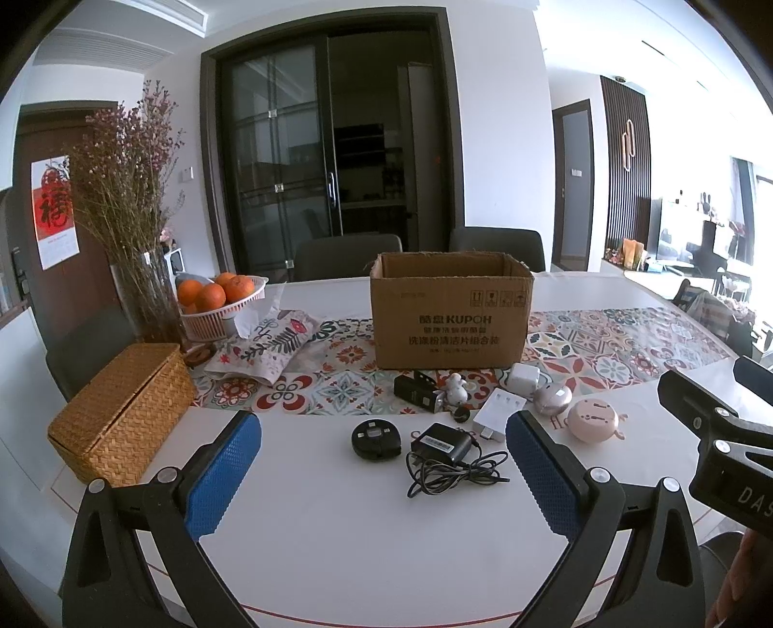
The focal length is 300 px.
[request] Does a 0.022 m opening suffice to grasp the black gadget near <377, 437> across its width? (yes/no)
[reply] No.
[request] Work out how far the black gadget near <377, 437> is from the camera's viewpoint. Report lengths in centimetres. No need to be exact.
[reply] About 31 cm.
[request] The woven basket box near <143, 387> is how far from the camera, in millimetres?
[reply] About 299 mm.
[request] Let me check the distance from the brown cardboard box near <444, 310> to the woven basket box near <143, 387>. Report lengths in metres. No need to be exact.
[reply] About 0.43 m.
